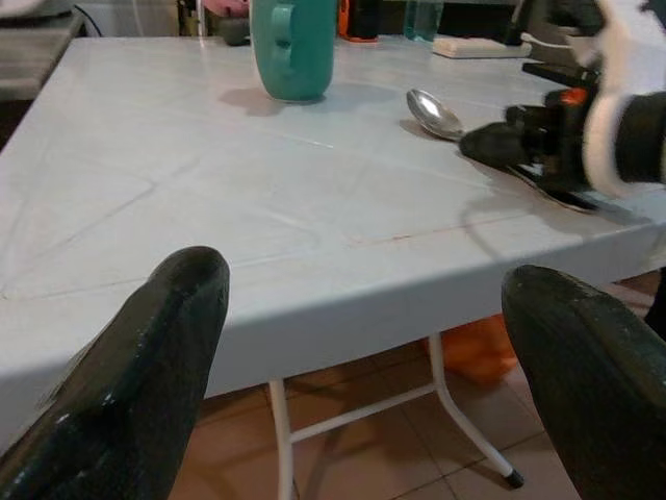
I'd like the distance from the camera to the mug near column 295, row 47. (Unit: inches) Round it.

Around 14 inches.

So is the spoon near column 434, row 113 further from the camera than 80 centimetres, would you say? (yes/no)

no

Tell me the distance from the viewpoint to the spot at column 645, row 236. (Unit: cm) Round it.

Maybe 24 centimetres.

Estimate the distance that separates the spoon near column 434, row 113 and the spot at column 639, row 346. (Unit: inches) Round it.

Around 12 inches.

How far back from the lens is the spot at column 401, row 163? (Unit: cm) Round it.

Maybe 29 centimetres.

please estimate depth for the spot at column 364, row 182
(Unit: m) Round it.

Looks like 0.26 metres.

